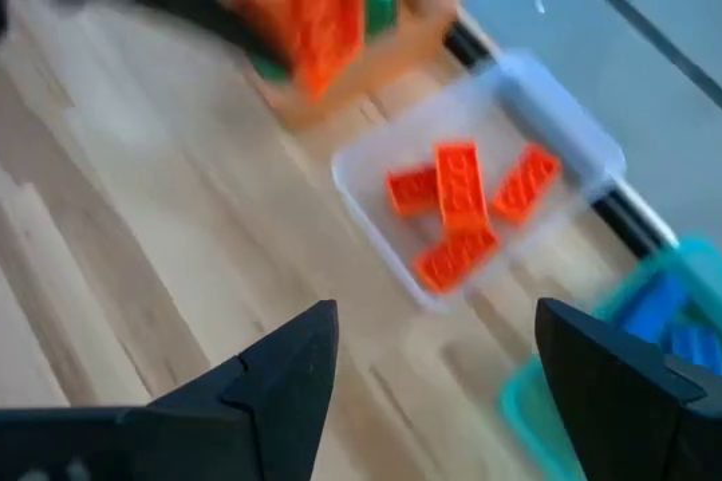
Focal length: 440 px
Edge to edge, the red-orange block near (531,178) spans 3.3 centimeters.
